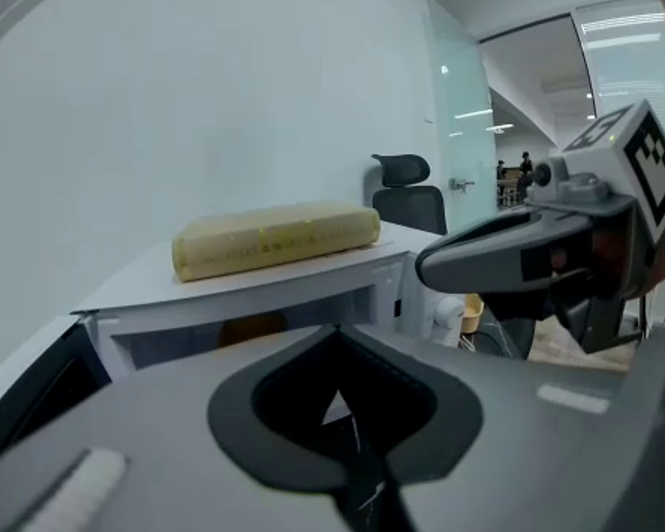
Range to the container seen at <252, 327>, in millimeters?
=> 400 mm.
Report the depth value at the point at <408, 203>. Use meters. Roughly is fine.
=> 0.96 m.
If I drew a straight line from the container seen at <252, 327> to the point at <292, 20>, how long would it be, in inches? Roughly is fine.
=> 43 in.
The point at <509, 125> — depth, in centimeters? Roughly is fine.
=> 263 cm.
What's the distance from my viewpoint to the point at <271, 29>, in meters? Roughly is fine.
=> 0.55 m.
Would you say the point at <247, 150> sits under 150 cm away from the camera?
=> Yep.
